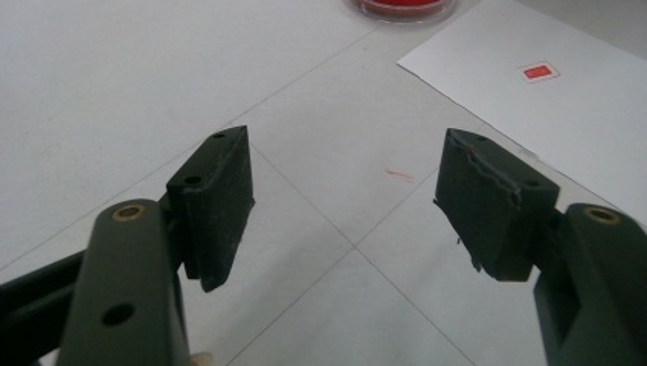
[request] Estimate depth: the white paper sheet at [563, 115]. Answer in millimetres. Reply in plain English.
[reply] Somewhere near 173 mm.
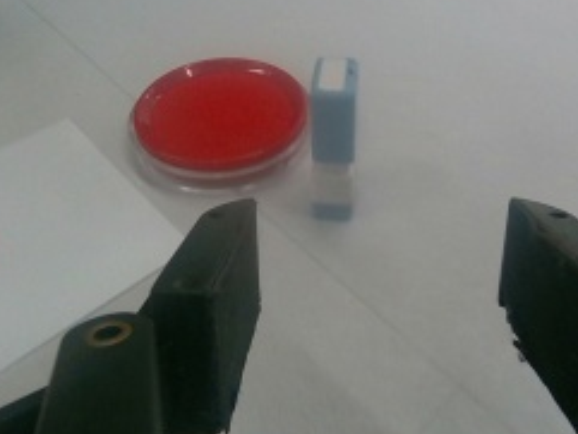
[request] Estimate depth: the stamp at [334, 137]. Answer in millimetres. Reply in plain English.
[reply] Somewhere near 177 mm.
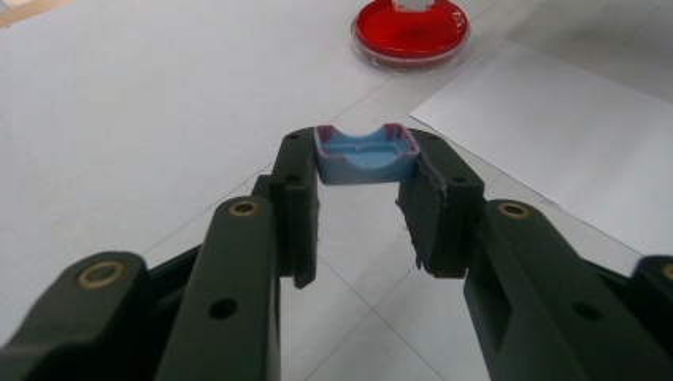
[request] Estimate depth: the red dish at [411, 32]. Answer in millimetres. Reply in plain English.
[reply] Somewhere near 231 mm.
